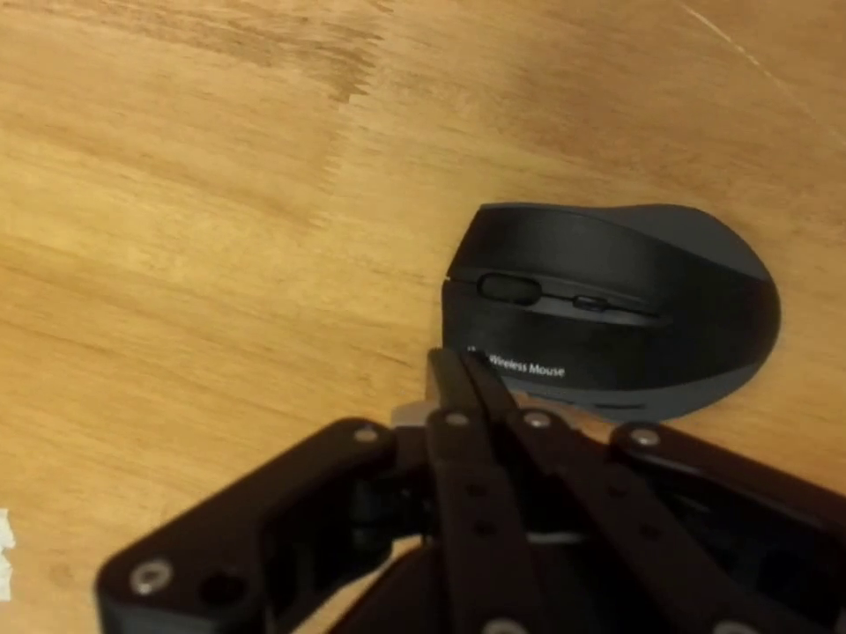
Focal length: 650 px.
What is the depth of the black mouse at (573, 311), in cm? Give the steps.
Physical span: about 10.0 cm
Edges: (443, 311), (779, 313)
Span in pixels = sqrt((779 - 443)^2 + (313 - 311)^2) = 336 px
Distance = focal length * physical span / span in pixels = 650 * 10.0 / 336 = 19.3 cm
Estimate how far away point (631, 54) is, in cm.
21.4
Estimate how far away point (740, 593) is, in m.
0.074
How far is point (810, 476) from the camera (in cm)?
21.6
